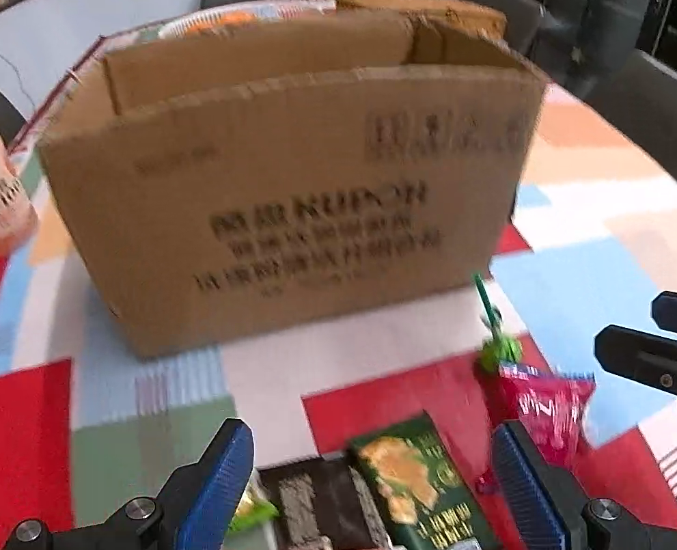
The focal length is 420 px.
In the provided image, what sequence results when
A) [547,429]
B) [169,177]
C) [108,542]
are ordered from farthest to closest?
[547,429] → [169,177] → [108,542]

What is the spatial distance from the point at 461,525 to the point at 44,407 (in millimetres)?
258

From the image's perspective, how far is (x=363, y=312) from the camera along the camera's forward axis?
265 millimetres

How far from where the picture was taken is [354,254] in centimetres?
22.1

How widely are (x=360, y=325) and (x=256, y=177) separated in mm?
123

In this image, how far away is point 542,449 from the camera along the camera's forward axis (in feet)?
0.582

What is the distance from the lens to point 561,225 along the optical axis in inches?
12.99

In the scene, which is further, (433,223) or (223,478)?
(433,223)

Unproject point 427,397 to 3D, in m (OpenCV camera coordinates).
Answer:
(0.050, 0.069, 0.224)

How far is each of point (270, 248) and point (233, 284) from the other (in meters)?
0.029

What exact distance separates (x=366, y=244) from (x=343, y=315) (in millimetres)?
62

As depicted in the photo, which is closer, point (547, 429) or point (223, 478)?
point (223, 478)

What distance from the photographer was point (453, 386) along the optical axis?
0.752 feet

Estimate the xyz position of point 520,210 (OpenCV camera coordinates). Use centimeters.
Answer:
(15.7, -5.9, 34.2)

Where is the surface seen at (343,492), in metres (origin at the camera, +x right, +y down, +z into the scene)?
(0.001, 0.100, 0.176)

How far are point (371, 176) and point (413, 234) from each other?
49 mm

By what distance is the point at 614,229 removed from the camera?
332 mm

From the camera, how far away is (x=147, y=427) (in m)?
0.212

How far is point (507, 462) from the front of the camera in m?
0.095

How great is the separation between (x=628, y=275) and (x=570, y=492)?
296mm

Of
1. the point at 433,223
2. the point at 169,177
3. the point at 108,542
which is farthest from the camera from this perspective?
the point at 433,223

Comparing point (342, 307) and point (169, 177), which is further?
point (342, 307)

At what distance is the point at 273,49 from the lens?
0.851 ft
